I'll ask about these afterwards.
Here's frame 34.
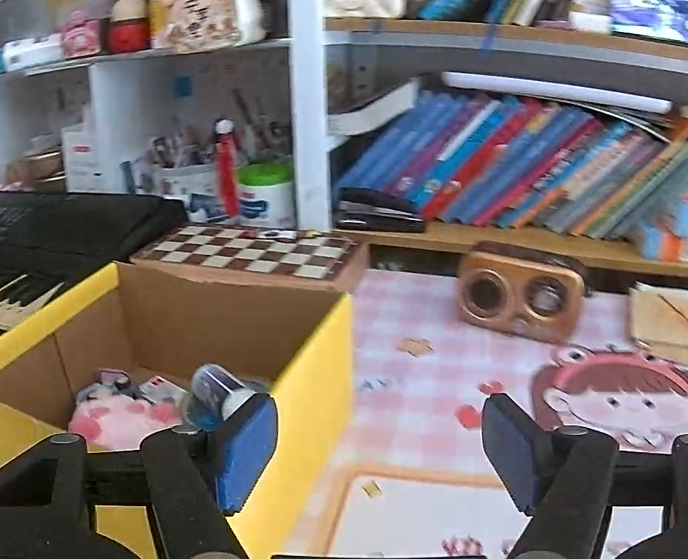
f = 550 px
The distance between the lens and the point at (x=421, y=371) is 21 in.
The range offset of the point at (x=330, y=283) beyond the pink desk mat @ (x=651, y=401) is 6 in.
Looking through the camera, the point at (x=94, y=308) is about 18 in away.
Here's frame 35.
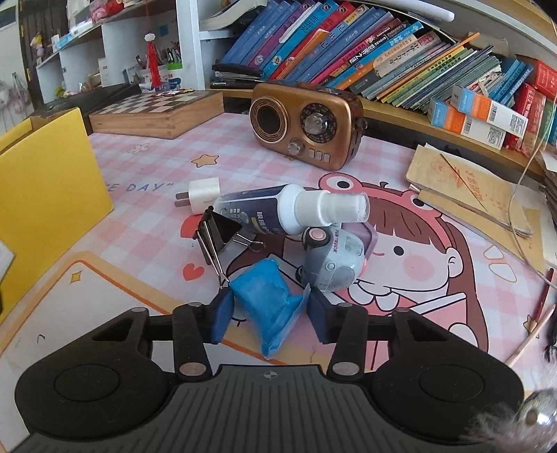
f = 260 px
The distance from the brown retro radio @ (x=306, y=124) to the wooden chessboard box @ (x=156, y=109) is 10 in.
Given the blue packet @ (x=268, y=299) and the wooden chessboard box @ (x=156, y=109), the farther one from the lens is the wooden chessboard box.
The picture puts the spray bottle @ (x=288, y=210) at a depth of 6 in.
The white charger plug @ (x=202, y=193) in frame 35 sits 9 in from the camera.
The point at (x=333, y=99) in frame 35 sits 9 in from the camera.
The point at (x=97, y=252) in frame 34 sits 28 in from the camera.
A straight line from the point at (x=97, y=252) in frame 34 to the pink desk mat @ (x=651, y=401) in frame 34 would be 27 in long.
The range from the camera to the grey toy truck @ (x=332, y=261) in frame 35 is 6 in.
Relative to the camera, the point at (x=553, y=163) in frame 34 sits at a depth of 28 in.
